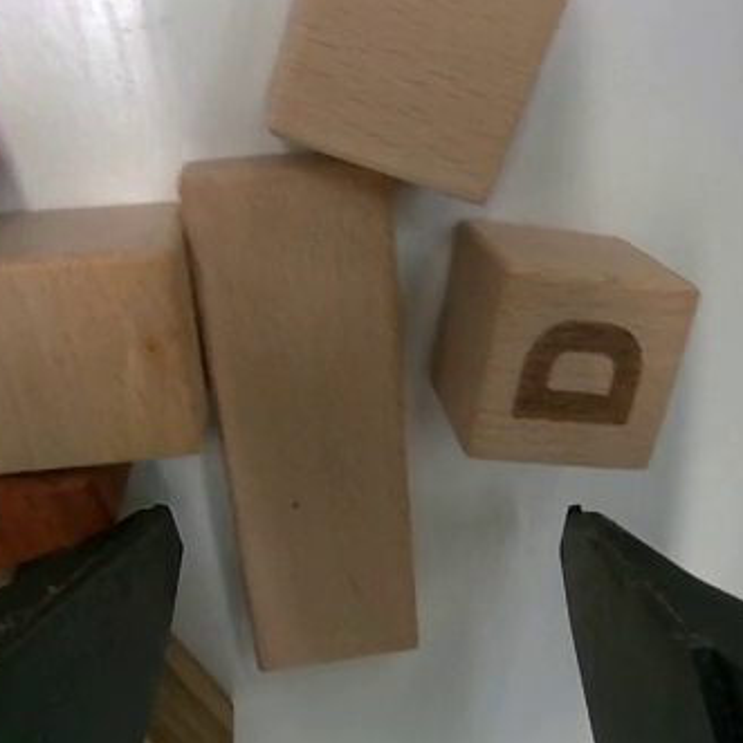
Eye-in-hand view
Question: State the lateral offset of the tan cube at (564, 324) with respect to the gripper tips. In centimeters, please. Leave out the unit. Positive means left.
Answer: -2.9

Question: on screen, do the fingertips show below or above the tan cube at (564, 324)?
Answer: below

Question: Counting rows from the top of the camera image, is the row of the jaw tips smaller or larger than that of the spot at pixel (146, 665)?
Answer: smaller

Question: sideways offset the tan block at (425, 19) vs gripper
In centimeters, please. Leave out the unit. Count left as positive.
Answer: -0.9

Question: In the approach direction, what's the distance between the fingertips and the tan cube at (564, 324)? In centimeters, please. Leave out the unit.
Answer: 0.8

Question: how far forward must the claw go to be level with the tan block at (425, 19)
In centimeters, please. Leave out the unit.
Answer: 2.1

